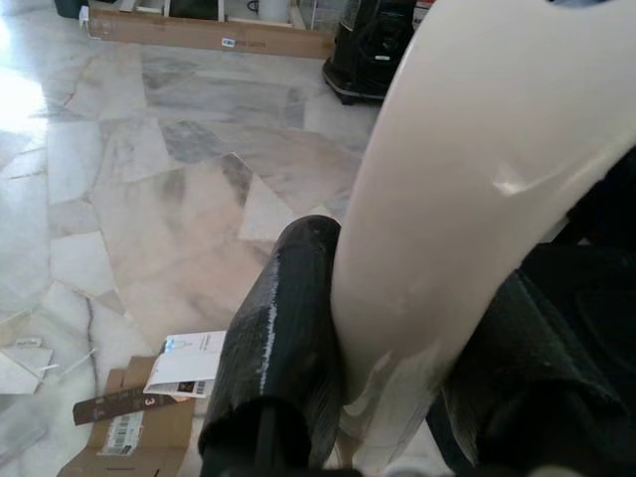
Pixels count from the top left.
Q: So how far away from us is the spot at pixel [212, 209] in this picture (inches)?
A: 43.4 inches
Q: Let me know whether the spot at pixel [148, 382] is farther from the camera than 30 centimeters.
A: Yes
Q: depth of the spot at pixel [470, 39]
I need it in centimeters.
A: 7.9 centimeters
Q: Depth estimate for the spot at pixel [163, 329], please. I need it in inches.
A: 33.3 inches
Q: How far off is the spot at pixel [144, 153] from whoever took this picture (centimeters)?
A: 121.1 centimeters
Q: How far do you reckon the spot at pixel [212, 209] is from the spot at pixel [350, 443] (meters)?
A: 1.068 meters
